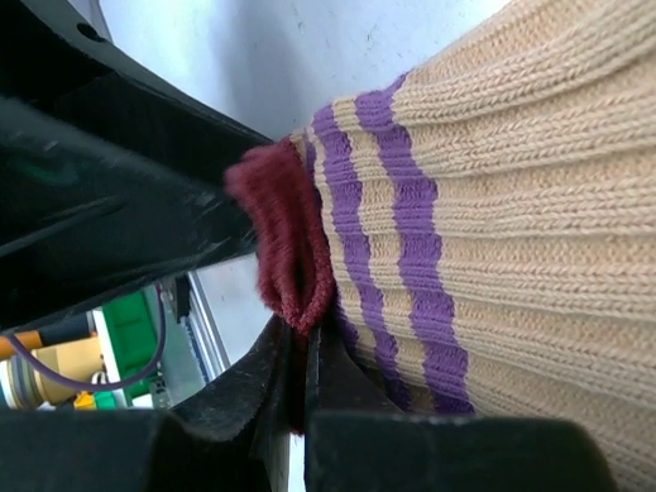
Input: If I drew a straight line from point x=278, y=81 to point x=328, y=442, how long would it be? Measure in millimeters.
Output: It's about 136 mm.
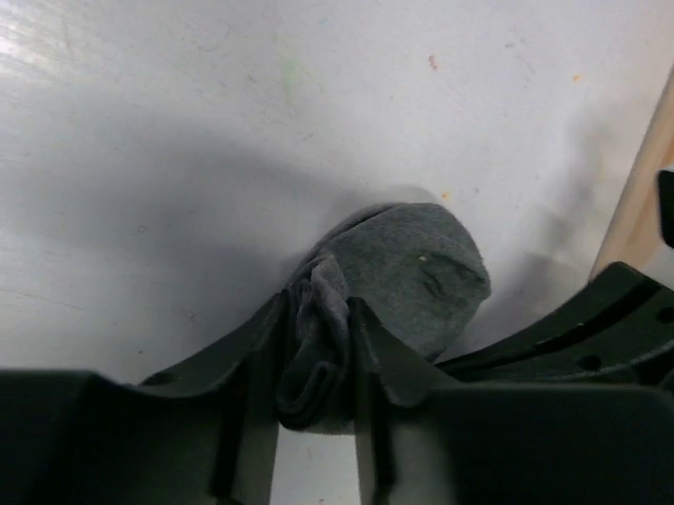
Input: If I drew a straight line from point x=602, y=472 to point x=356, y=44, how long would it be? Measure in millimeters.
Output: It's about 144 mm.
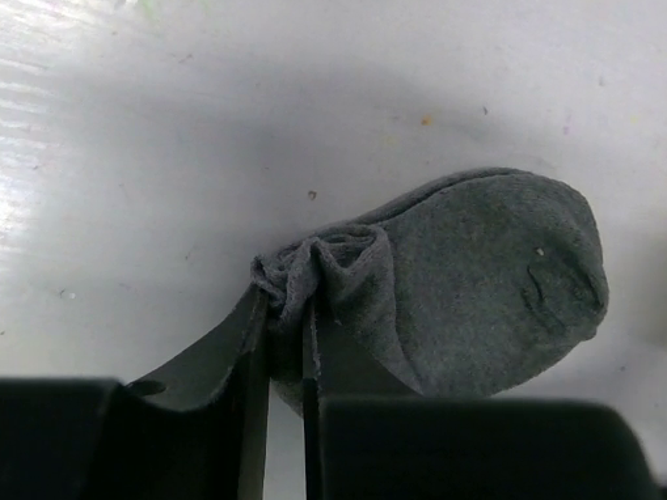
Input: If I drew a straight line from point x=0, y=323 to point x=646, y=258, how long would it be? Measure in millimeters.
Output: It's about 239 mm.
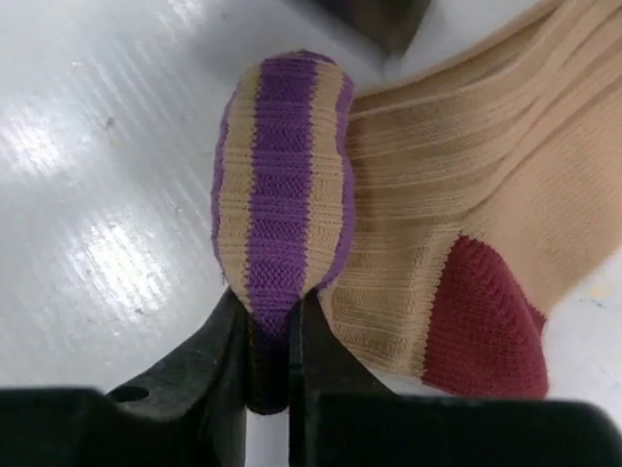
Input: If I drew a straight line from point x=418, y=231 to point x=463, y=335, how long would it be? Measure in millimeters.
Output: It's about 32 mm.
